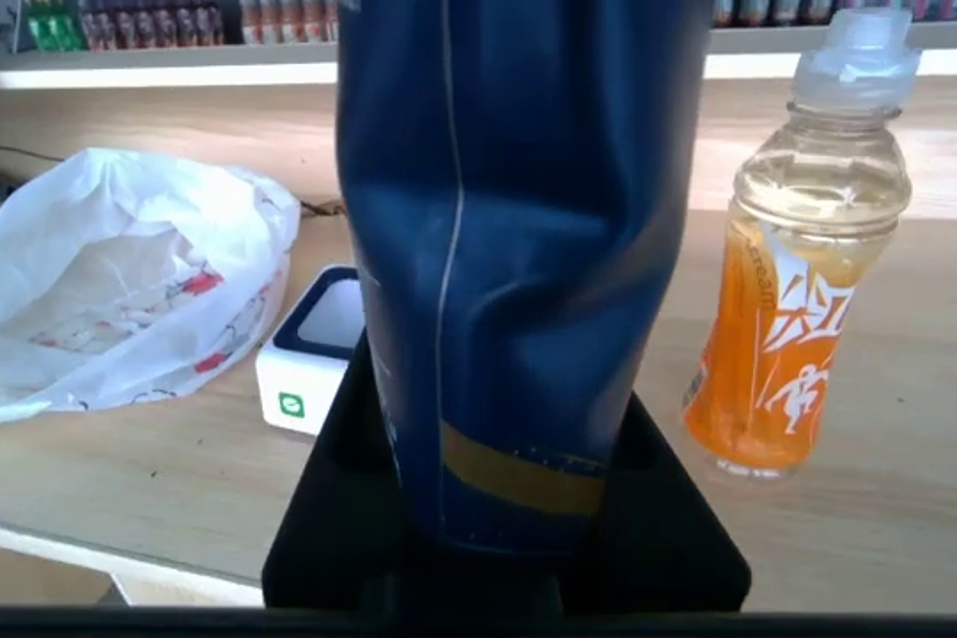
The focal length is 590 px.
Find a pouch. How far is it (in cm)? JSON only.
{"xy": [521, 231], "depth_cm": 4.9}
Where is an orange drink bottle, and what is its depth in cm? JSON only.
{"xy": [796, 282], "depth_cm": 24.9}
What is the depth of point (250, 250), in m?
0.55
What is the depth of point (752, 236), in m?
0.26
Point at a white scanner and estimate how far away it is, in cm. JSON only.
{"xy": [316, 346], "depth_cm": 36.9}
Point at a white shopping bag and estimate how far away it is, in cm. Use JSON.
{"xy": [77, 303], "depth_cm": 54.8}
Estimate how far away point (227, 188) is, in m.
0.58
